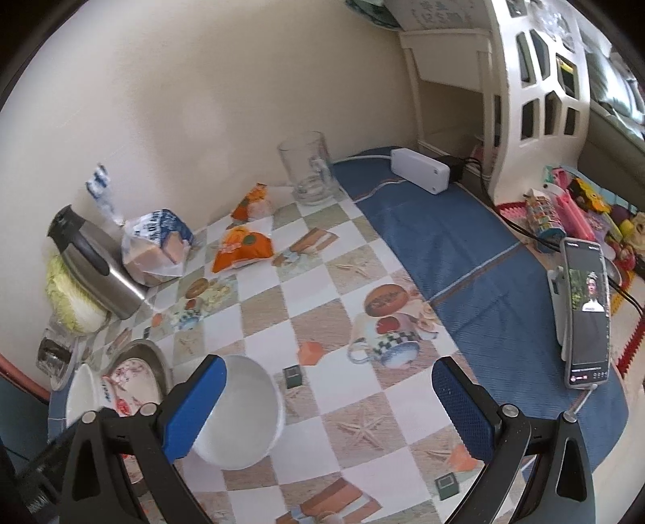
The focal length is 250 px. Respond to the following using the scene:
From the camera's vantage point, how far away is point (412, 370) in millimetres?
224

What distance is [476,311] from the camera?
23.7 cm

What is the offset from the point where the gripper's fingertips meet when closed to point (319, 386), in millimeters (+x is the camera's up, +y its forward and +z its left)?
(-70, 112, 9)

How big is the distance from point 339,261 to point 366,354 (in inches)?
5.36

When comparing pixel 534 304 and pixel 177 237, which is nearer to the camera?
pixel 534 304

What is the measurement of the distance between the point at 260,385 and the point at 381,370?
119 mm

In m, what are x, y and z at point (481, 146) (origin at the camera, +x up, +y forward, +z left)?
(0.337, 0.450, -0.378)

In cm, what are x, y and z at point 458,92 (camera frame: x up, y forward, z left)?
(48.0, 41.2, -33.0)

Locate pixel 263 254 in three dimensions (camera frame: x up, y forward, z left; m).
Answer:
(0.044, 0.358, 0.095)

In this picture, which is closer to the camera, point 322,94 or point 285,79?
point 285,79

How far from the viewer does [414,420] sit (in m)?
0.195

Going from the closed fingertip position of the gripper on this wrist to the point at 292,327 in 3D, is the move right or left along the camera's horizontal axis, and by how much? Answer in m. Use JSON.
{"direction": "left", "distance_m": 0.042}

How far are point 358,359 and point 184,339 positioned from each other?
26.4 centimetres

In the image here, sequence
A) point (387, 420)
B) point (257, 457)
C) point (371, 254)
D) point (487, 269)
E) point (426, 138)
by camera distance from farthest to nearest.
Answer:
point (426, 138)
point (371, 254)
point (487, 269)
point (387, 420)
point (257, 457)

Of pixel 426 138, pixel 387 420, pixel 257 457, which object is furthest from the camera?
pixel 426 138

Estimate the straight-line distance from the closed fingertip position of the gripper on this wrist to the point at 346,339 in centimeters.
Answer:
13.9

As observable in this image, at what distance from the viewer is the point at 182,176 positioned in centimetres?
41.6

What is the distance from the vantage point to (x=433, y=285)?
27.3 centimetres

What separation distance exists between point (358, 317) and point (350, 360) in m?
0.052

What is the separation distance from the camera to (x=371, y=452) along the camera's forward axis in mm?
188

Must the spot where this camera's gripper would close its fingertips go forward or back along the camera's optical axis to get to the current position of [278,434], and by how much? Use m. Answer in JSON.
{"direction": "forward", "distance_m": 0.042}

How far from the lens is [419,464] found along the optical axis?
16.8cm

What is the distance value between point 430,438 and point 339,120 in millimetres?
559

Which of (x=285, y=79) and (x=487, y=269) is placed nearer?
(x=487, y=269)

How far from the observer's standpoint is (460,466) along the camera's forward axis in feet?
0.506

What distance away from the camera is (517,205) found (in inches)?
12.05

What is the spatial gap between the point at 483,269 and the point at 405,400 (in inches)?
7.29
